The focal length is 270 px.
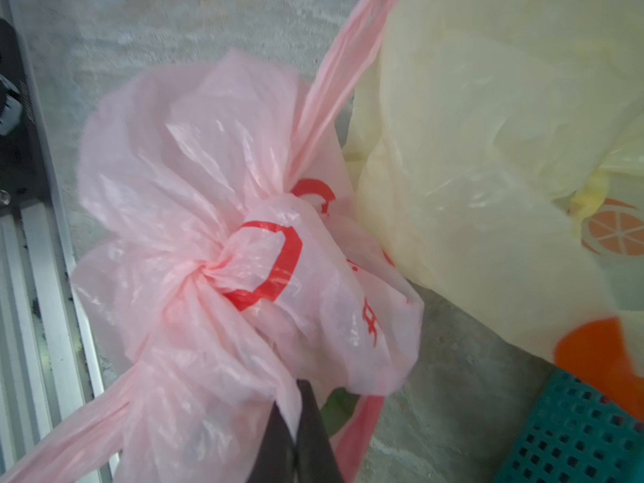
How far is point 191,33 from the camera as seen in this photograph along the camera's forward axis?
0.878ft

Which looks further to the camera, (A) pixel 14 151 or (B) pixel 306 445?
(A) pixel 14 151

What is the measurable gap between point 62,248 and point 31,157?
8.6 centimetres

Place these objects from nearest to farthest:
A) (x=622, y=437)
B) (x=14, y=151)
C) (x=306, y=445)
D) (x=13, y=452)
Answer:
(x=306, y=445)
(x=622, y=437)
(x=13, y=452)
(x=14, y=151)

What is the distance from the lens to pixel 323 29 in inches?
11.01

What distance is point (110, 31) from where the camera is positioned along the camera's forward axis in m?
0.26

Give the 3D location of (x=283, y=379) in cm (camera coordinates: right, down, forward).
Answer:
(-1.2, 4.0, 8.4)

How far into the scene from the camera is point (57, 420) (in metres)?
0.21

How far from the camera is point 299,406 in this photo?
0.08 meters

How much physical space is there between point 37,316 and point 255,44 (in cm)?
31.2

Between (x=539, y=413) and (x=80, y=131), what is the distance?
46.1 centimetres

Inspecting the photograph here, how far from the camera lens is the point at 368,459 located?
22.4 cm

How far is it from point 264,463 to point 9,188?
32.8 centimetres

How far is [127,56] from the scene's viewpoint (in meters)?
0.26

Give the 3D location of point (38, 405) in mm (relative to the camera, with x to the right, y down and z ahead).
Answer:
(-235, 127, 207)

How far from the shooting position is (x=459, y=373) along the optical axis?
0.24 meters

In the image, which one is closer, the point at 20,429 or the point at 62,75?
the point at 20,429

